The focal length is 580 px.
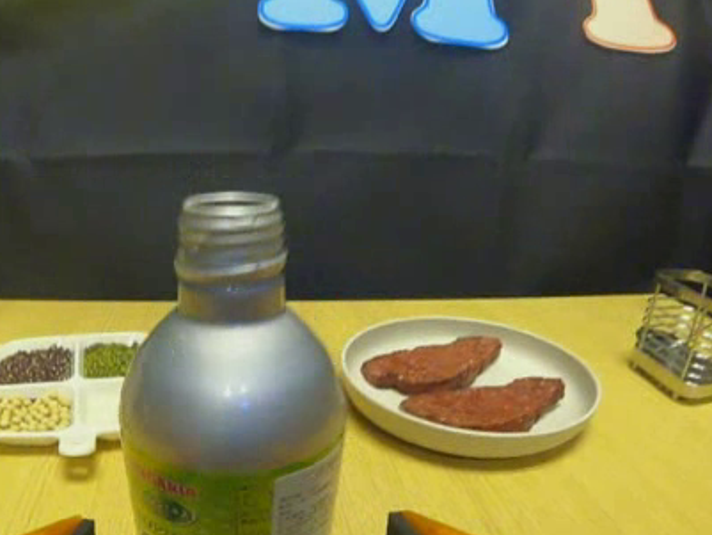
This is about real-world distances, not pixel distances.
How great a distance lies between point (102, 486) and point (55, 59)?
1.700 feet

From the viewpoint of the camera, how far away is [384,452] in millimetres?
334

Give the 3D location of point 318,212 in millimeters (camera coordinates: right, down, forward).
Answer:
(-42, -74, 677)

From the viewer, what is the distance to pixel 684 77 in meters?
0.776

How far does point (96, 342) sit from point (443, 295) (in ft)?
1.515

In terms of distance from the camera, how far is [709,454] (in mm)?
334

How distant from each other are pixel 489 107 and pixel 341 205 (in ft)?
0.809

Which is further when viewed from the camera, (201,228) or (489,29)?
(489,29)

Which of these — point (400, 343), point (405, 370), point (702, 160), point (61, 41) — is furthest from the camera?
point (702, 160)

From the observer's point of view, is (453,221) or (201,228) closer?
(201,228)

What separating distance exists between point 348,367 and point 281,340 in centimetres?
28.3

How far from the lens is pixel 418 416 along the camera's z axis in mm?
351

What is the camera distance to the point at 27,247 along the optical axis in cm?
57.6

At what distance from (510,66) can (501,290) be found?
0.344 metres

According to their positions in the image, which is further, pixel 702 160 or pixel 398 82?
pixel 702 160

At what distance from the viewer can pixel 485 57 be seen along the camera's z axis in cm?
69.8

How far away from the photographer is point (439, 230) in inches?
28.85

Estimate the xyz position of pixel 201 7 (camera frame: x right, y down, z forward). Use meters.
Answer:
(-0.159, -0.338, 0.579)

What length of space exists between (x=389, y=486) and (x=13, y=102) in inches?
22.54

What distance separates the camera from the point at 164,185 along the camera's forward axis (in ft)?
2.008

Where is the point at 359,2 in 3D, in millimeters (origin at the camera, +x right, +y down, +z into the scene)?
(18, -364, 635)

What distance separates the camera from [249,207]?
0.130 metres

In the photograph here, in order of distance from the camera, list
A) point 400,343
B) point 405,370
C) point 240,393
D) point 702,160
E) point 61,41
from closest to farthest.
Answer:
point 240,393 < point 405,370 < point 400,343 < point 61,41 < point 702,160
